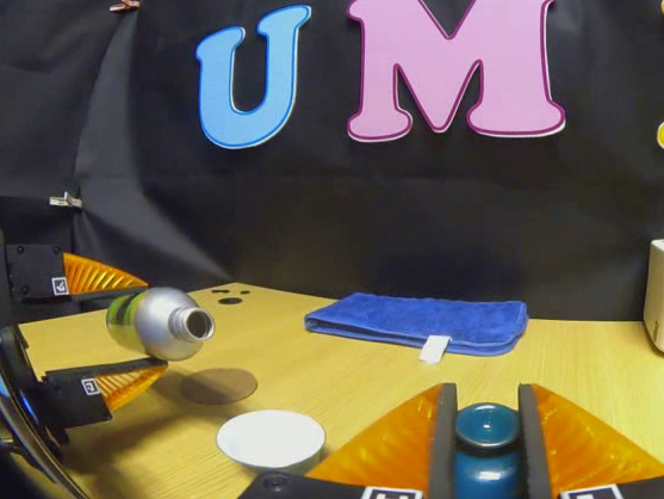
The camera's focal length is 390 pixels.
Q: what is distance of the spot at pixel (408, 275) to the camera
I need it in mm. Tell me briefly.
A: Looking through the camera, the spot at pixel (408, 275) is about 735 mm away.
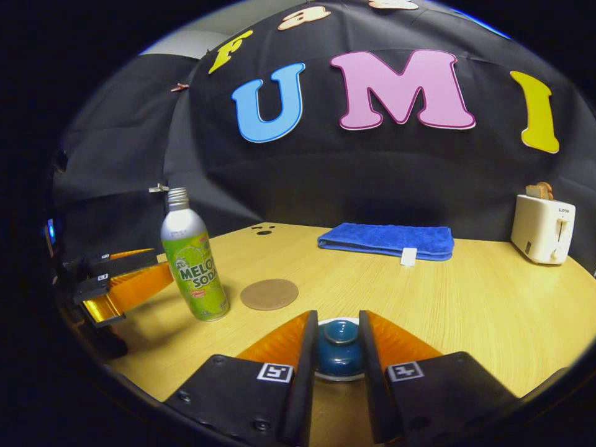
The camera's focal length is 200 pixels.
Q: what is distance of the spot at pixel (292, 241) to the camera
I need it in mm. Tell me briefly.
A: Looking through the camera, the spot at pixel (292, 241) is about 636 mm away.
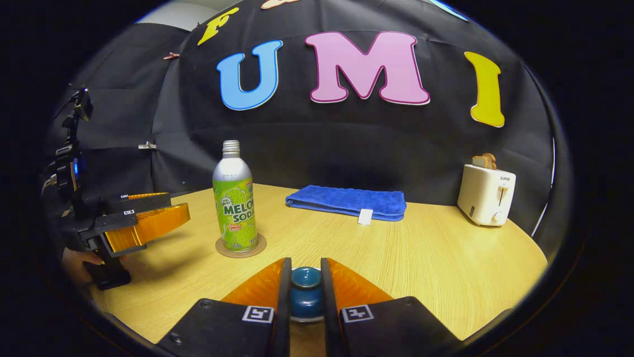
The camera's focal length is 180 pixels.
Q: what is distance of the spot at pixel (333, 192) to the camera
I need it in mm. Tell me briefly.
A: Looking through the camera, the spot at pixel (333, 192) is about 626 mm away.
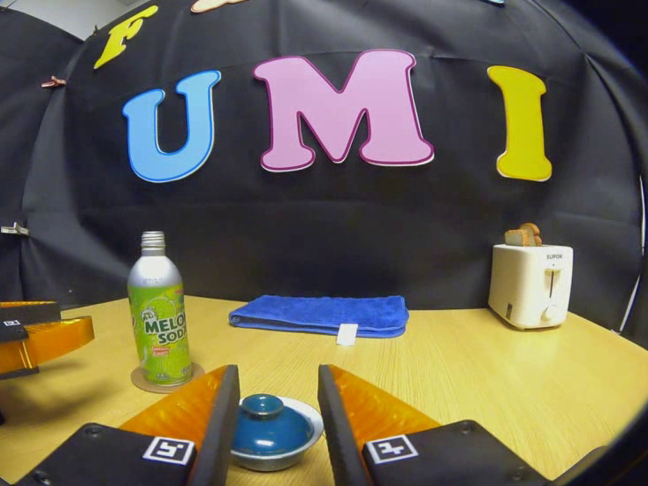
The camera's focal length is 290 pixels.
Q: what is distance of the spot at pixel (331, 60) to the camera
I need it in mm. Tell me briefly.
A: Looking through the camera, the spot at pixel (331, 60) is about 549 mm away.
